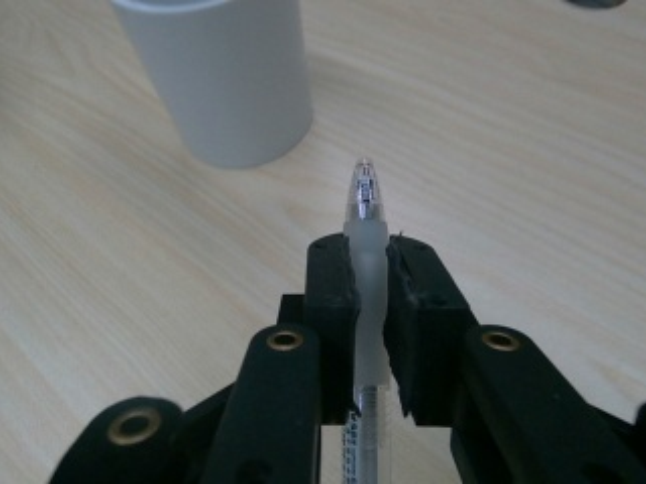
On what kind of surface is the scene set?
A light wood-grain tabletop.

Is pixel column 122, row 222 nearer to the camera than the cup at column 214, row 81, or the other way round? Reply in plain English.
The cup at column 214, row 81, I think.

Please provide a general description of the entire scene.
A black gripper holds a pen with a clear tip and a translucent grip between its two jaws. Beyond it, a plain light grey or white cup stands on a pale surface with a wood-grain pattern. A small part of a dark object is also visible at the top right edge.

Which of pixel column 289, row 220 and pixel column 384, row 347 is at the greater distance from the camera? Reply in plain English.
Pixel column 289, row 220 is farther.

